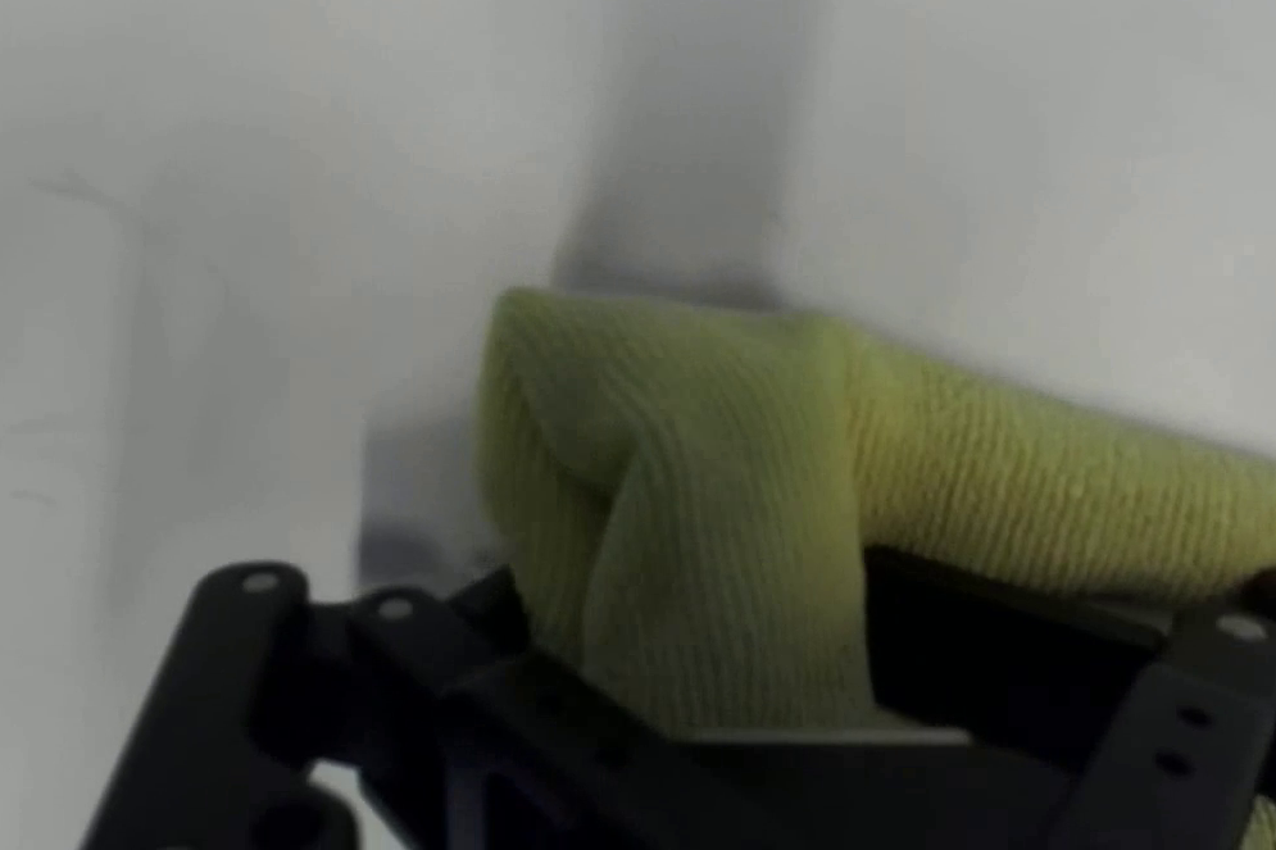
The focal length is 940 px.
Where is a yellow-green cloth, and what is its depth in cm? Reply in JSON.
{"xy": [721, 444], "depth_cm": 11.5}
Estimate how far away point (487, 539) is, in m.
0.154
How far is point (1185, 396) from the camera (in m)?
0.137
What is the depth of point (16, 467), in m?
0.162
